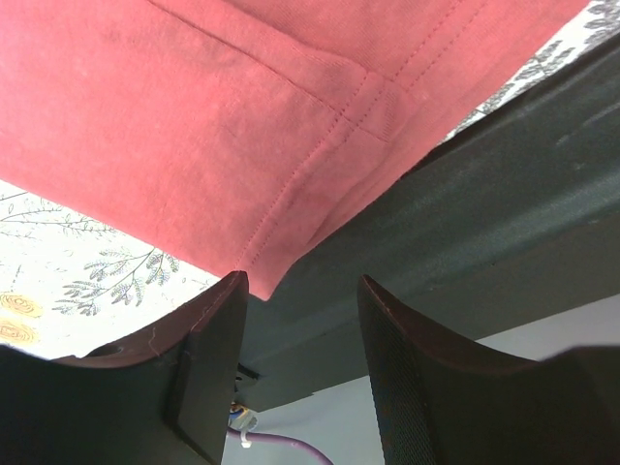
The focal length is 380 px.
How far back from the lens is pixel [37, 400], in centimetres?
In camera coordinates, pixel [37, 400] has a depth of 3.9 cm.

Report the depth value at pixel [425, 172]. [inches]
Pixel [425, 172] has a depth from the camera of 5.5 in.

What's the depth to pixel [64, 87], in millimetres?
The depth of pixel [64, 87] is 127 mm.

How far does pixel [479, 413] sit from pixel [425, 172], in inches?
The Euclidean distance from pixel [425, 172] to pixel [479, 413] measures 4.1 in.

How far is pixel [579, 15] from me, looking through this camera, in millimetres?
Looking through the camera, pixel [579, 15] is about 101 mm away.

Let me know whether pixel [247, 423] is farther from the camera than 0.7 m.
no

